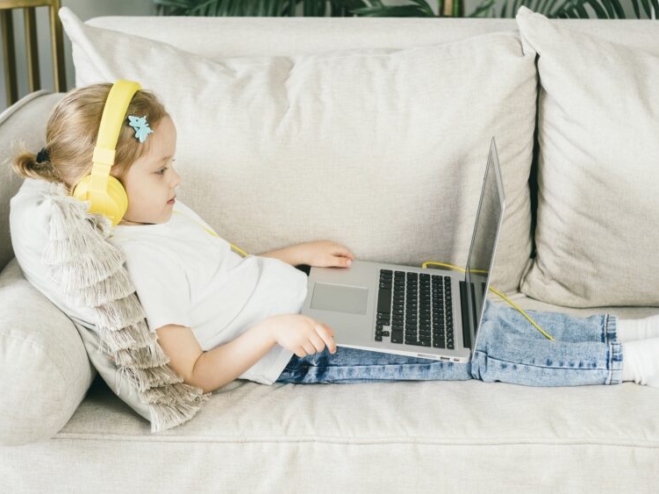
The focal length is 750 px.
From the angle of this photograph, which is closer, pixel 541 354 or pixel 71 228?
pixel 71 228

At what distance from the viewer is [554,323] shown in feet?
4.54

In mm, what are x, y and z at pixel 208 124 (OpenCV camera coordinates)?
(-233, -236, 1441)

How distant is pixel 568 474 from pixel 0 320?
84 centimetres

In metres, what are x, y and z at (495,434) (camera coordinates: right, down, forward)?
(0.25, 0.28, 1.11)

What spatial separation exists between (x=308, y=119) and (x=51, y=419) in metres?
0.74

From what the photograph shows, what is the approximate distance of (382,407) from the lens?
1.17 meters

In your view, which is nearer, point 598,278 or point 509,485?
point 509,485

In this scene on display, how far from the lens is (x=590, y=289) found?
1.48m

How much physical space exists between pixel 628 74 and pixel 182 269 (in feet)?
3.05

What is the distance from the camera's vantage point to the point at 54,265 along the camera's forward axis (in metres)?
1.07

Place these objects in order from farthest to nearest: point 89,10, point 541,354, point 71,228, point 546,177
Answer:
point 89,10
point 546,177
point 541,354
point 71,228

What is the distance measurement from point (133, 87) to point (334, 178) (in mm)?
432

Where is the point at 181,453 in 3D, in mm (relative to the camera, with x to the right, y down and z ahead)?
(-217, 302, 1097)

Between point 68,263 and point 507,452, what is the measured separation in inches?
27.2

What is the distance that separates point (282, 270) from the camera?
4.54 feet

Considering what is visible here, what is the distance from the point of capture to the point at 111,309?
107cm

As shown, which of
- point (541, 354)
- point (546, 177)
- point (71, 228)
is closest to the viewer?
point (71, 228)

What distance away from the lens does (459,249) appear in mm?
1495

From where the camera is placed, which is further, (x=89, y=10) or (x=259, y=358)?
(x=89, y=10)

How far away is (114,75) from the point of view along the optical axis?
1.47 m

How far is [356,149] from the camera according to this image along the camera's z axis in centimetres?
145

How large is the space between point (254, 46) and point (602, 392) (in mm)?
1031
